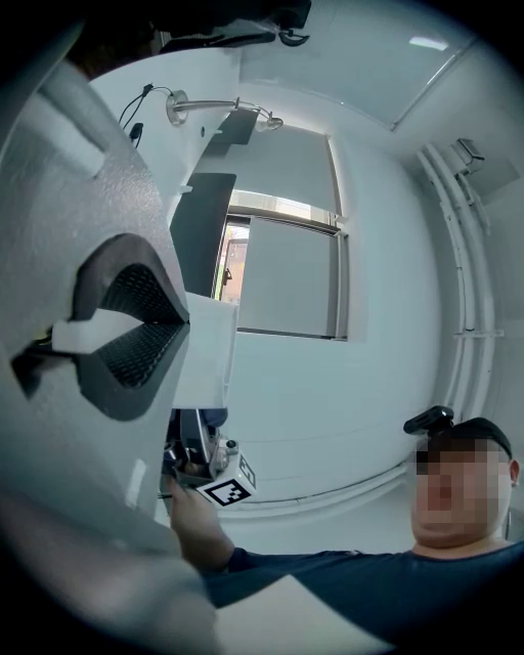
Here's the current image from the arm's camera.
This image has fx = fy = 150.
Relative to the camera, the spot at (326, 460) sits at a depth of 28.1 inches.
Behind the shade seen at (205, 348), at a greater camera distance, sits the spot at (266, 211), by 30.3 inches.
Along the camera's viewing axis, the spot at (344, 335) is 35.3 inches out.
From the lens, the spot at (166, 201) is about 19.9 inches away.
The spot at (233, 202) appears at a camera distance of 35.0 inches.
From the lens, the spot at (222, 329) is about 5.5 inches away.
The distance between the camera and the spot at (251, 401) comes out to 25.9 inches.
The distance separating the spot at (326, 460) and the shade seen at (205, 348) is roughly 42.1 inches.
